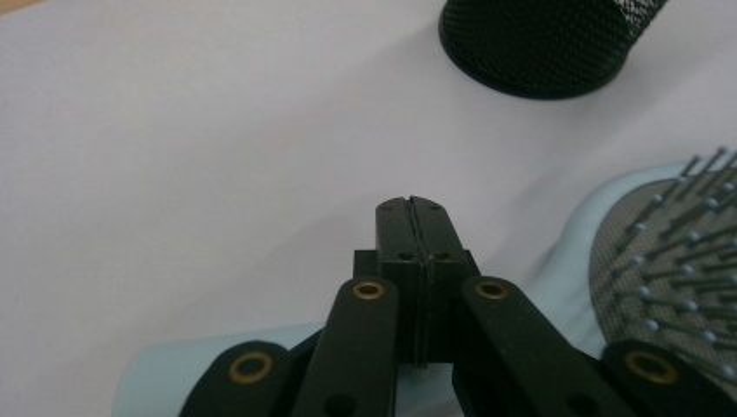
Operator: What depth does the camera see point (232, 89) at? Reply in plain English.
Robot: That's 16.2 centimeters.
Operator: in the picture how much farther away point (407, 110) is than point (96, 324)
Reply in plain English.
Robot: 3.9 centimeters behind.
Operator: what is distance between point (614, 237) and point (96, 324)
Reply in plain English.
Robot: 15.5 centimeters
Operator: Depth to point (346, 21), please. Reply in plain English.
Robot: The depth is 18.1 centimeters.
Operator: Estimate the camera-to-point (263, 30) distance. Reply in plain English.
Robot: About 17.9 centimeters.
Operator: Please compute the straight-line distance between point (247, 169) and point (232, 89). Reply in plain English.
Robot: Somewhere around 4.3 centimeters.
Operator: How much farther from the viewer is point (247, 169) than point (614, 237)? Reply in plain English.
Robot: By about 3.9 centimeters.
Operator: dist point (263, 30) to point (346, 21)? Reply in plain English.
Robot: Estimated: 4.0 centimeters.
